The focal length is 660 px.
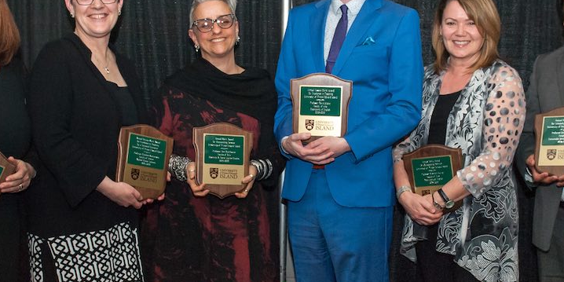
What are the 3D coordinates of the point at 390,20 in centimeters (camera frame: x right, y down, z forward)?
(41, -46, 250)

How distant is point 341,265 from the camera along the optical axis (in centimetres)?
250

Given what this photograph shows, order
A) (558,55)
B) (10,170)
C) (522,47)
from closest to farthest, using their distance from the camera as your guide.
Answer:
1. (10,170)
2. (558,55)
3. (522,47)

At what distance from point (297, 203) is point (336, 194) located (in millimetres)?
189

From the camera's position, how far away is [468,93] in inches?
95.4

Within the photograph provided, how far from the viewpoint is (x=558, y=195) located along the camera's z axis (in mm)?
2508

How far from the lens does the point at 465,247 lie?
240 cm

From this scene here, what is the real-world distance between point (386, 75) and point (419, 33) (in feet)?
0.68

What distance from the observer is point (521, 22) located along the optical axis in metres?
3.20

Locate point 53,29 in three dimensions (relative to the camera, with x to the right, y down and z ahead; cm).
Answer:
(-114, -56, 326)

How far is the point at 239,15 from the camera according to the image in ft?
10.6

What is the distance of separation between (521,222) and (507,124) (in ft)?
3.73

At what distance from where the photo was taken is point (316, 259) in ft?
8.39

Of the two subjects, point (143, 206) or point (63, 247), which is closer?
point (63, 247)

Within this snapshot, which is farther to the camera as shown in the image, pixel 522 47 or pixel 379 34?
pixel 522 47

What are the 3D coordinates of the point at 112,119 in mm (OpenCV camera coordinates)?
(-617, -77, 2390)

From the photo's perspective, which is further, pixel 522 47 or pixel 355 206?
pixel 522 47

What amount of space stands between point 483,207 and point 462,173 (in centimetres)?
18

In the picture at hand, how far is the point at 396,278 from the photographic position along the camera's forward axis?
331 centimetres

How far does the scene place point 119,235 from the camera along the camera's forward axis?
2425mm

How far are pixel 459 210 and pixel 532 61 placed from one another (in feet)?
3.80

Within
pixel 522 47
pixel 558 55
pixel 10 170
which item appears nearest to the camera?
pixel 10 170

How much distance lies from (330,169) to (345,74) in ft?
1.19
